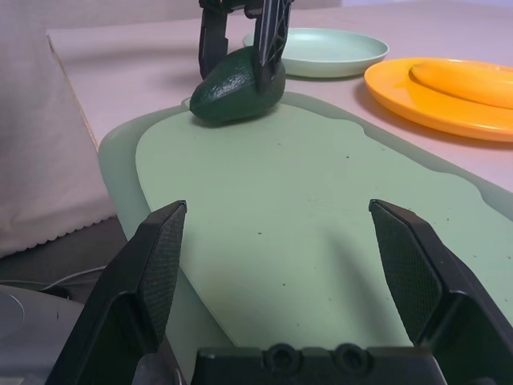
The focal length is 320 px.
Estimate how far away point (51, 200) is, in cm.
101.7
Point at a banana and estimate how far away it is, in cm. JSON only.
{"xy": [483, 83], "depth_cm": 31.5}
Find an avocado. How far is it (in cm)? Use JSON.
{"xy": [227, 96], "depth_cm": 24.9}
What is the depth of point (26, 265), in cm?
98.1
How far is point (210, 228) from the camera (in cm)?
17.3
